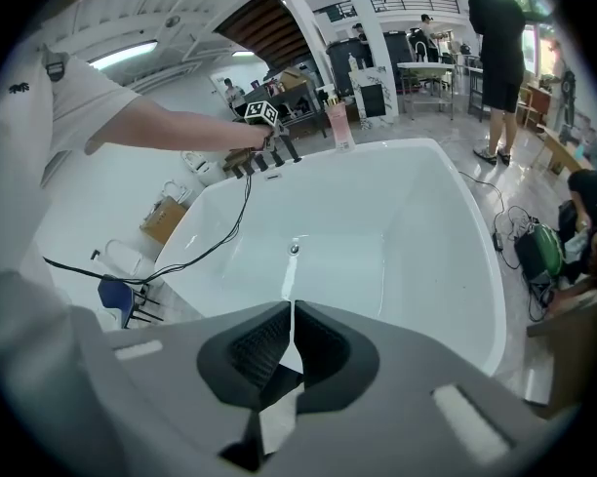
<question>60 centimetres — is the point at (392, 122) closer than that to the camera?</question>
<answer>no</answer>
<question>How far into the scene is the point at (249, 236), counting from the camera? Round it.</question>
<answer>about 121 centimetres</answer>
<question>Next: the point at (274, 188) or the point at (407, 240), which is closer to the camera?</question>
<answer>the point at (407, 240)</answer>
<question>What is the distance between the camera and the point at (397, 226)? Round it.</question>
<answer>about 63 centimetres</answer>
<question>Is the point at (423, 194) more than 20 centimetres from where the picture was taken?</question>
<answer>yes</answer>
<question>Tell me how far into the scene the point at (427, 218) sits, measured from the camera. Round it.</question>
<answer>about 43 centimetres</answer>
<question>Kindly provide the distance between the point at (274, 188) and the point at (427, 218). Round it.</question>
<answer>about 72 centimetres</answer>
